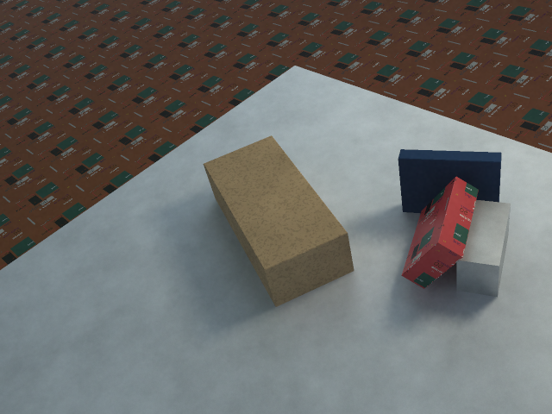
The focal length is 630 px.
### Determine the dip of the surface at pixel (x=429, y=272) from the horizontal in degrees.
90 degrees

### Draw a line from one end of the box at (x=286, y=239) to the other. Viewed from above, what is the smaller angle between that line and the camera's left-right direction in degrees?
67 degrees

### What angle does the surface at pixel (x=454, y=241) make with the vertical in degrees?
56 degrees

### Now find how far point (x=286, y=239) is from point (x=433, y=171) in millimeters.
194 mm

